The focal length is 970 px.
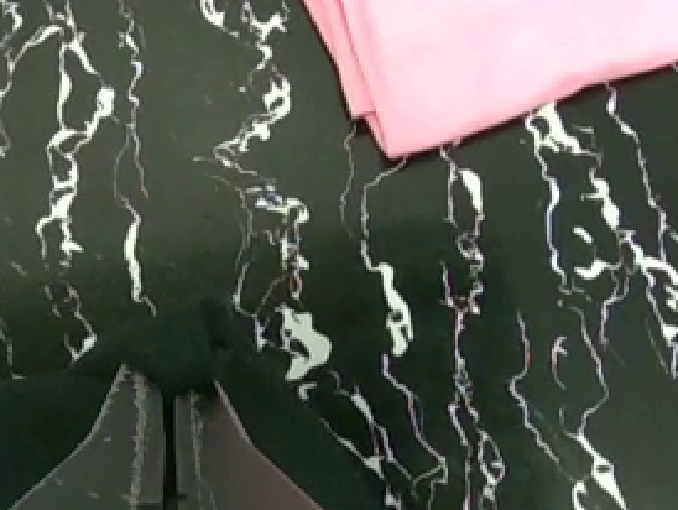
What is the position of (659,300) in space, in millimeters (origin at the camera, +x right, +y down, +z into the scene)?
(169, 25, 553)

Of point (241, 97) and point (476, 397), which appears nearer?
point (476, 397)

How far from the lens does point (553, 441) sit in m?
0.53

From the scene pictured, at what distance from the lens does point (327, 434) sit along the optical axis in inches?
20.66

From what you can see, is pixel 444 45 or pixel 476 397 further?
pixel 444 45

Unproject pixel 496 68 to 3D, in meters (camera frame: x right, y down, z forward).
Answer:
(0.088, -0.107, 0.578)

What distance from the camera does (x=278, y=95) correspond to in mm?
589

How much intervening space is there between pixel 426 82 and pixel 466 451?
0.21m

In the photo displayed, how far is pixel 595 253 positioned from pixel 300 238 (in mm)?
161

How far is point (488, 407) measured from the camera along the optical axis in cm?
53.5

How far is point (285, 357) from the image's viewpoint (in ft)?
1.78

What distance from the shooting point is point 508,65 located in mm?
579

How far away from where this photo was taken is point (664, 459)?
528 millimetres

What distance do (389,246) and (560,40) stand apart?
0.15m

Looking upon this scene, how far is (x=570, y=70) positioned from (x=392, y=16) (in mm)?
106

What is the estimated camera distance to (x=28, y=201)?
0.57 m

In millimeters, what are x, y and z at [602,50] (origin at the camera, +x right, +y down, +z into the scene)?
(147, -116, 583)

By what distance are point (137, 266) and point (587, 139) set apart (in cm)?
26.7

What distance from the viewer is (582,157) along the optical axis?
22.71 inches

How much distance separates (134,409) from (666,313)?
0.47 metres
